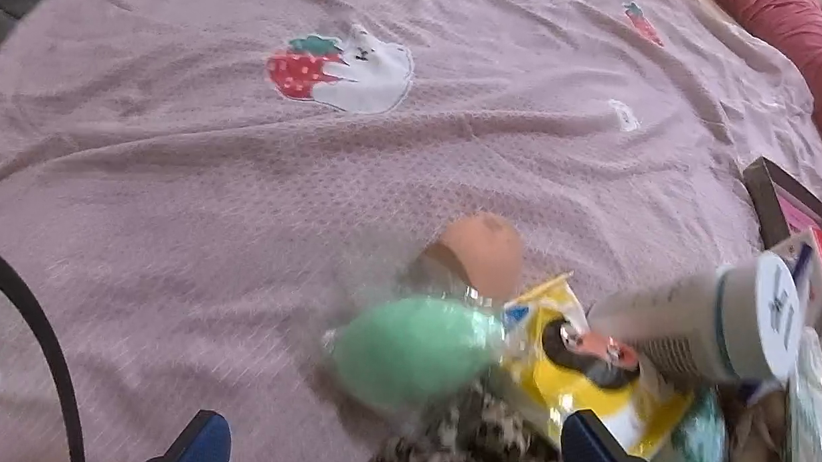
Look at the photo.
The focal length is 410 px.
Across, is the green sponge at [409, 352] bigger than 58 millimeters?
No
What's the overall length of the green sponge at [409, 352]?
~61 millimeters
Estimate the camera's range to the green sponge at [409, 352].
~138 millimeters
